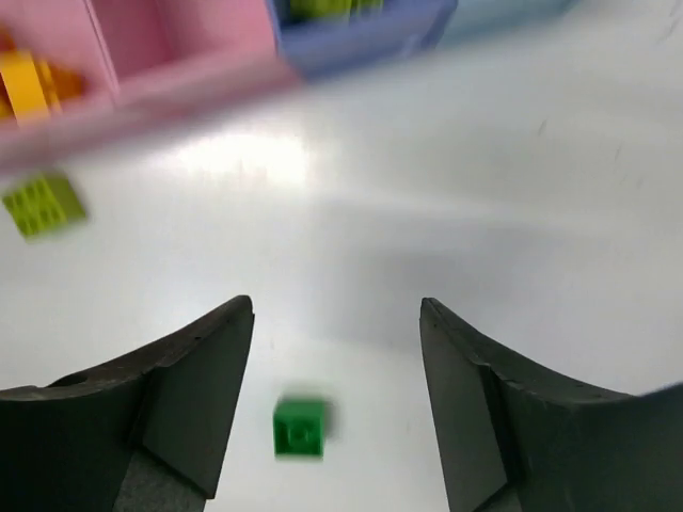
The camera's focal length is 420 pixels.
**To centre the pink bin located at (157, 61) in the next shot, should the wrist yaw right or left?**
left

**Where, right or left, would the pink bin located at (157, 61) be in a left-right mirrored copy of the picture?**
right

